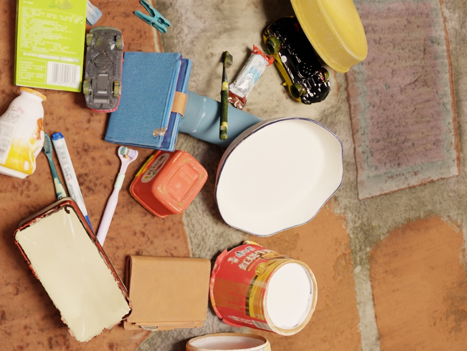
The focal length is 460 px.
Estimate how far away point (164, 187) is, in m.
0.608
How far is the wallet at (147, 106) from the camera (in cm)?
63.0
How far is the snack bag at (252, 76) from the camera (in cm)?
73.0
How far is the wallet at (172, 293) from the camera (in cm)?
67.3
